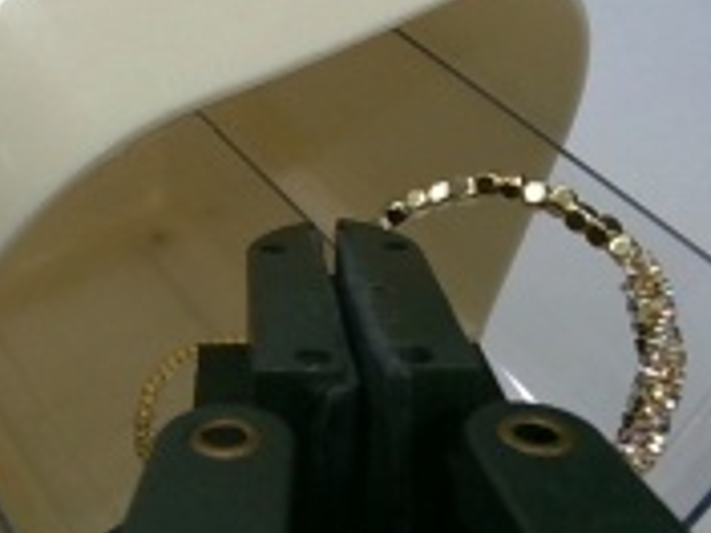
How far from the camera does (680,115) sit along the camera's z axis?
0.453m

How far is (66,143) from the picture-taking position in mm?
95

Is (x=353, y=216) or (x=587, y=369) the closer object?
(x=353, y=216)

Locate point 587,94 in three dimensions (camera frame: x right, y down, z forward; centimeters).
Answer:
(11.6, -8.7, 45.6)

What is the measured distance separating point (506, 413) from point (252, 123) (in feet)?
0.647

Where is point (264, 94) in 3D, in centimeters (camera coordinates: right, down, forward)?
(-2.6, -4.9, 25.0)

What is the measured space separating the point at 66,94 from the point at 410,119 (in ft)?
0.378

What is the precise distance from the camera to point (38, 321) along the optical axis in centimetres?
30.7

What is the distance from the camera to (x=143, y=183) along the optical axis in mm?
333

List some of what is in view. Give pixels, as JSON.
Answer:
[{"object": "gold bracelet", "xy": [612, 296]}]

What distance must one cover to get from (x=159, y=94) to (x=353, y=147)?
0.130 m

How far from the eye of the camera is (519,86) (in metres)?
0.175

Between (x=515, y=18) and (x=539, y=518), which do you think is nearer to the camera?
(x=539, y=518)

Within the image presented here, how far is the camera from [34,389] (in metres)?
0.290

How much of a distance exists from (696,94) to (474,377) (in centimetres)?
42.8

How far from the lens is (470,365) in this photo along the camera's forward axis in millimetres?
80

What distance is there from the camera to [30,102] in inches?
3.92

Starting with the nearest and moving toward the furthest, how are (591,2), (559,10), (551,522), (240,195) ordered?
(551,522), (559,10), (240,195), (591,2)
